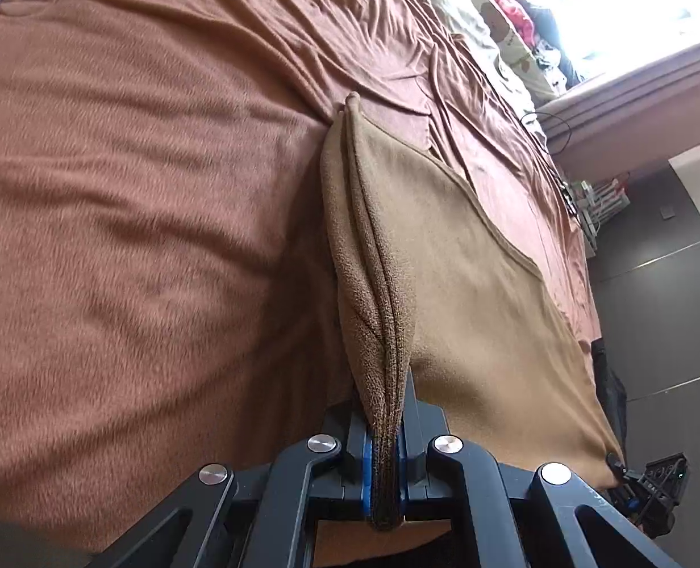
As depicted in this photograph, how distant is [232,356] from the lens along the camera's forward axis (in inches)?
6.03

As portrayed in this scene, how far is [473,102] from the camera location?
582 mm

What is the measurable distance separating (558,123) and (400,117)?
1.547 m

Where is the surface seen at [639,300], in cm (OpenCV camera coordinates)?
(148.0, 8.7, 135.4)

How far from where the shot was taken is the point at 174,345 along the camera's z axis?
0.135m

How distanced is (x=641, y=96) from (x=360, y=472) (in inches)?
78.97

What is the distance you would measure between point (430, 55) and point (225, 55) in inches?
18.61

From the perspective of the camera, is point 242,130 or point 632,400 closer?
point 242,130

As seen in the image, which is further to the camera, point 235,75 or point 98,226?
point 235,75

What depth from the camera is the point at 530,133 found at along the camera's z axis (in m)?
0.959

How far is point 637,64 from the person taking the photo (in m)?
0.988

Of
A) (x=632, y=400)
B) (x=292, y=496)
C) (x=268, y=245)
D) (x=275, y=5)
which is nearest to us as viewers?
(x=292, y=496)

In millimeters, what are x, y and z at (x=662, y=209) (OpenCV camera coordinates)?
(1761, -434, 1373)

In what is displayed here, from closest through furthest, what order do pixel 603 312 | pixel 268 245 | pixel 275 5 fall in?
1. pixel 268 245
2. pixel 275 5
3. pixel 603 312

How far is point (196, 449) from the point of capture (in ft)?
0.418

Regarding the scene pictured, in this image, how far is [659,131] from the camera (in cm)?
121.3

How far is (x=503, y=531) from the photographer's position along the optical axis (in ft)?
0.160

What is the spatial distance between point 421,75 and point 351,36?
16.6cm

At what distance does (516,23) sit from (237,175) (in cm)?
177.5

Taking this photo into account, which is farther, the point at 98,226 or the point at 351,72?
the point at 351,72

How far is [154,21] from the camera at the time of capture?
6.74 inches

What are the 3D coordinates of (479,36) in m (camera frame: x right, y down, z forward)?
(0.422, -0.850, 0.919)

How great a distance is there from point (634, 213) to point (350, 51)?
2.015 metres
